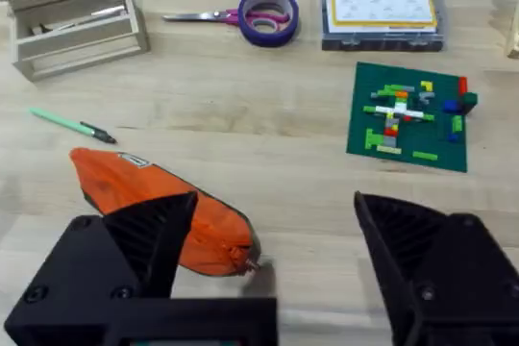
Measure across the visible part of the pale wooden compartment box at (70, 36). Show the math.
Physical size ≈ 19.6 cm
Edge pixels: (10, 41), (145, 32)
Size in the image = √((145 - 10)² + (41 - 32)²) = 135 px
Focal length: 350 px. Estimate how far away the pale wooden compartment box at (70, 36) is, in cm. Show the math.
Depth = focal length · physical size / size in the image = 350 · 19.6 / 135 = 50.8 cm
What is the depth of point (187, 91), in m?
0.53
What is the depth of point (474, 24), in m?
0.59
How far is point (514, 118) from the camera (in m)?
0.51
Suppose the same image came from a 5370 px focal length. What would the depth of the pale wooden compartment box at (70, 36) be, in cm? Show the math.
Depth = focal length · physical size / size in the image = 5370 · 19.6 / 135 = 779.6 cm
